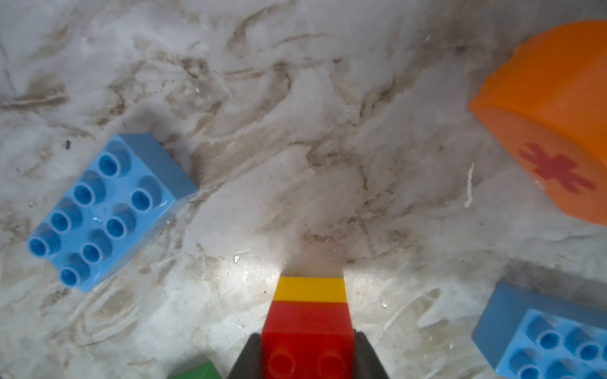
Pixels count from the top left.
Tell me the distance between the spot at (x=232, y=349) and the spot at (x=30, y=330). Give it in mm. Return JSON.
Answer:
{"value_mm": 116}
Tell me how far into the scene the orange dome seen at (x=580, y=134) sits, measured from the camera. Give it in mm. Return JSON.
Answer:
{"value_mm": 70}
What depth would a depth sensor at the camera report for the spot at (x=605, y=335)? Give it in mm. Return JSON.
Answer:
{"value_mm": 97}
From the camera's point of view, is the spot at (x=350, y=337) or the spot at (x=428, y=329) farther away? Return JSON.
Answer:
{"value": "spot at (x=428, y=329)"}
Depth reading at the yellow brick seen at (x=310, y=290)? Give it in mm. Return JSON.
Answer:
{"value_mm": 110}
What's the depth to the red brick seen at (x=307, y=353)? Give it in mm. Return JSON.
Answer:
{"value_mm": 83}
